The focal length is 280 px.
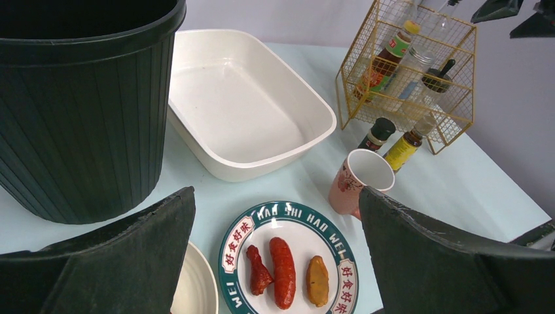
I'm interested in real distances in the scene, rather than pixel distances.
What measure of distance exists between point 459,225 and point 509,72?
47.2 cm

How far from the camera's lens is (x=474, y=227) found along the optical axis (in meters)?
0.569

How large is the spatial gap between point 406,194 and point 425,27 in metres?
0.373

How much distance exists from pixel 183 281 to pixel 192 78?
1.389 ft

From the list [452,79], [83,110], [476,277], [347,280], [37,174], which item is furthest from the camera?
[452,79]

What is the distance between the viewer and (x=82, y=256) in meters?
0.065

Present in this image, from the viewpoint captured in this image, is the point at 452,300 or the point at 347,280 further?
the point at 347,280

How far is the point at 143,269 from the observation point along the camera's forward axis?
0.093 m

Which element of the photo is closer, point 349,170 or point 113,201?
point 113,201

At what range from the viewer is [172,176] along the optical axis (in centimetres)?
44.7

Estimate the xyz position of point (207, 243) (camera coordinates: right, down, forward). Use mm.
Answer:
(-102, 120, 395)

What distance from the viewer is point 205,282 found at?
34.4 cm

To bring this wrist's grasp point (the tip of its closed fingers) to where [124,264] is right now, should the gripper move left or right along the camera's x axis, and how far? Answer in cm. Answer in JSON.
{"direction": "left", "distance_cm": 4.4}

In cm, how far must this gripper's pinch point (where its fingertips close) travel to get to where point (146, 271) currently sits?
7.2

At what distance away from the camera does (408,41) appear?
22.61 inches

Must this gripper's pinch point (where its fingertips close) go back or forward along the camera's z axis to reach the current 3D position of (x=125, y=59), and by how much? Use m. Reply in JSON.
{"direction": "forward", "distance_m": 0.066}

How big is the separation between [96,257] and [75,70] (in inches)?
7.11

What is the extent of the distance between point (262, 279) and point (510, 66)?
0.835 meters

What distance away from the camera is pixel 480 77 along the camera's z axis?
0.800 m

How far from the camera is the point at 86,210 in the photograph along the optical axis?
0.336m

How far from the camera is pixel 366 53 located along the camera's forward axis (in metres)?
0.657

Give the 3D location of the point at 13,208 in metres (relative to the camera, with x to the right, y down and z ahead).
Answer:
(-0.336, 0.064, 0.352)

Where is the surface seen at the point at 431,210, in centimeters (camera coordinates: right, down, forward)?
(31.0, 10.8, 57.1)

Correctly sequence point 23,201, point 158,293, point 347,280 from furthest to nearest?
1. point 347,280
2. point 23,201
3. point 158,293

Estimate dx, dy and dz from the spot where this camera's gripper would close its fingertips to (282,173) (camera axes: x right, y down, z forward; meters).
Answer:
(0.007, 0.010, 0.367)

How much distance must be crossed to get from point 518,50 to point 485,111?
16.8cm

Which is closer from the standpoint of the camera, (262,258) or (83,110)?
(83,110)
